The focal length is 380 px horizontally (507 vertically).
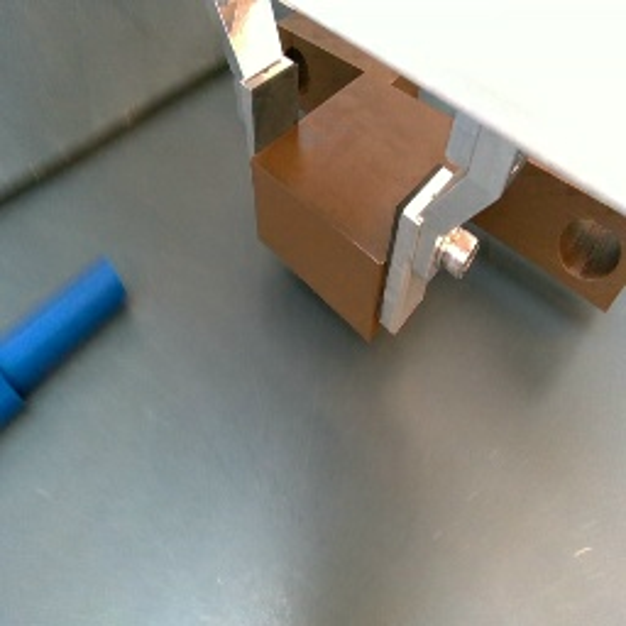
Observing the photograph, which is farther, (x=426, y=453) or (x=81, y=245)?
(x=81, y=245)

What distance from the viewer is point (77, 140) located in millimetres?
206

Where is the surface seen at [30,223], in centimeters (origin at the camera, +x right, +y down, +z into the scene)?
(-13.6, -3.4, 18.7)

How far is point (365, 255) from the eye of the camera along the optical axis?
12.5cm

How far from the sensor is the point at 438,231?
4.21 inches

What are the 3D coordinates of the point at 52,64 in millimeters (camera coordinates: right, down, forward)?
(-133, -99, 199)

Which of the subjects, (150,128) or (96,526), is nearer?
(96,526)

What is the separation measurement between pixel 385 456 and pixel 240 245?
9.6 cm

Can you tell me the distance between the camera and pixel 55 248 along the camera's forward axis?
0.18 meters

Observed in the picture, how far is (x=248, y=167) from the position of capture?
0.683ft

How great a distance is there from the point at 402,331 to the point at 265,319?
5.6cm

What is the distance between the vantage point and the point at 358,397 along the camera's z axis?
0.462ft

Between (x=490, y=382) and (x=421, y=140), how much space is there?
0.254 ft

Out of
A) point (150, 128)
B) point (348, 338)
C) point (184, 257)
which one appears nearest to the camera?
point (348, 338)

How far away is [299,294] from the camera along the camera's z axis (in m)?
0.17

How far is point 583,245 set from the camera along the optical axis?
163mm

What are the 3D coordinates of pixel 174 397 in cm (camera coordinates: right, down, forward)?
(-4.8, 2.3, 14.1)

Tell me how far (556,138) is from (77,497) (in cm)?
14.6

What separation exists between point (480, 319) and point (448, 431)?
0.04 meters

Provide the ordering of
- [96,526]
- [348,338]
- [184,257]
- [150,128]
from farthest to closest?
1. [150,128]
2. [184,257]
3. [348,338]
4. [96,526]

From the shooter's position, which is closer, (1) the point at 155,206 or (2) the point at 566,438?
(2) the point at 566,438

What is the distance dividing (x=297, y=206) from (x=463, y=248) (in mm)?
59

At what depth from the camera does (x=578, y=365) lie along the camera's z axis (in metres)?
0.15
